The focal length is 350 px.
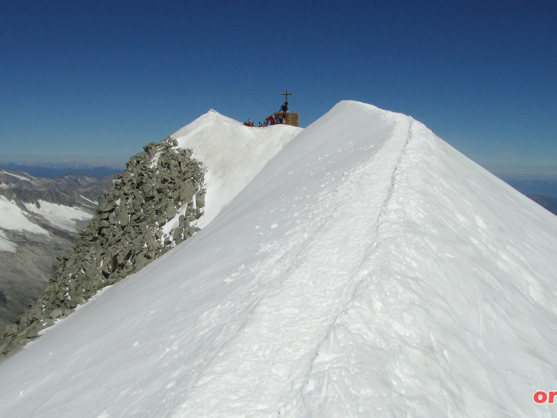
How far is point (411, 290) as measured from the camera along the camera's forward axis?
577 cm

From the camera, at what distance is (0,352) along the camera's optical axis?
1968cm

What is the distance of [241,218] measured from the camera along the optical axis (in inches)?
640

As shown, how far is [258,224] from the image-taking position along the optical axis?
1306 cm

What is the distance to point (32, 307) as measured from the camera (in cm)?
2894

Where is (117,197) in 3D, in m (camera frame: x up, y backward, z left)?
(0.99, -31.91, 14.36)

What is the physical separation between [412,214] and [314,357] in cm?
467

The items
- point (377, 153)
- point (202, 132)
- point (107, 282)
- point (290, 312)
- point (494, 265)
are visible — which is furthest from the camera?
point (202, 132)

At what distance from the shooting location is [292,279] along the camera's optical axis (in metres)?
6.87

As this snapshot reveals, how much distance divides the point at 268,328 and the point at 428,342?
96.8 inches

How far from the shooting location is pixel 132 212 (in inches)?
1176

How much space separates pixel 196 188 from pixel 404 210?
2297 cm

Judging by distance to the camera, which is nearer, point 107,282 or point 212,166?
point 107,282

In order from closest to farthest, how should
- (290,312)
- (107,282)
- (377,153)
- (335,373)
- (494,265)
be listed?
(335,373) < (290,312) < (494,265) < (377,153) < (107,282)

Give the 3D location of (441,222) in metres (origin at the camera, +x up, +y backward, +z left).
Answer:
(-0.33, -8.41, -3.97)

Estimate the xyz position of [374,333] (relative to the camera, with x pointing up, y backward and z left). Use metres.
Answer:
(-1.80, -5.04, -1.39)

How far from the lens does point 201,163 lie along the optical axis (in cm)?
3148

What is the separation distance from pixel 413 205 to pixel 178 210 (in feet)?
73.6

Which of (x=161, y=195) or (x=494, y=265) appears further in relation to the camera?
(x=161, y=195)

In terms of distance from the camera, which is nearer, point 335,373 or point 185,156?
point 335,373

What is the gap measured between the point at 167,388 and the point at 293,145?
2418 centimetres

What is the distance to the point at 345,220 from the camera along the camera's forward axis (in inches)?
337

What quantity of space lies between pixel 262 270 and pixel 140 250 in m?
19.5
